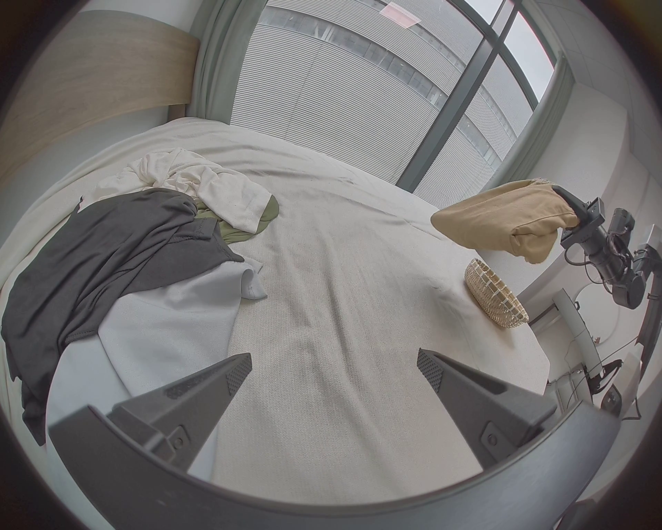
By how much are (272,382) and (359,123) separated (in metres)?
1.375

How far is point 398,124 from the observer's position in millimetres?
1019

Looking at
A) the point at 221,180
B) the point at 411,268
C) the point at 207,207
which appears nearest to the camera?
the point at 207,207

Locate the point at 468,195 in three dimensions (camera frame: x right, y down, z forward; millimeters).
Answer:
(1302, -669, 1369)

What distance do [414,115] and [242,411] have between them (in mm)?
1625

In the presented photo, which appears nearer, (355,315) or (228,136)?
(355,315)

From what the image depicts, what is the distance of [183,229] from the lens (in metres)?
0.178

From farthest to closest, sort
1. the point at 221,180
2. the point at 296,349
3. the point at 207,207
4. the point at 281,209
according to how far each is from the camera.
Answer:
the point at 281,209 → the point at 221,180 → the point at 207,207 → the point at 296,349

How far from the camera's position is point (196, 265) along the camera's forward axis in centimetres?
16.7

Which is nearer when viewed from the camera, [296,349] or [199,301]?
[199,301]

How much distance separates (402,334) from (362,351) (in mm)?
85

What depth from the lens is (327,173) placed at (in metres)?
0.644

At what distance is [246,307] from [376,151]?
1.363 m

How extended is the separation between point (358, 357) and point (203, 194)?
33.1 cm

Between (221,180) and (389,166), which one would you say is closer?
(221,180)

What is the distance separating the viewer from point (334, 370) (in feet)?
0.600

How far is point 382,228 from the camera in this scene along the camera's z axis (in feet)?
1.589

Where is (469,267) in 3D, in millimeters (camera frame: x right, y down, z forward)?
(435, 5, 474)

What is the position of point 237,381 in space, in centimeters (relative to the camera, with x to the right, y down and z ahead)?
(-4.7, 5.8, 7.4)

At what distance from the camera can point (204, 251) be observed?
0.181 metres

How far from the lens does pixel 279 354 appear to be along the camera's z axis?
17.3cm

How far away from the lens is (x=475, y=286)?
431mm

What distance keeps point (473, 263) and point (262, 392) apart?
614 mm
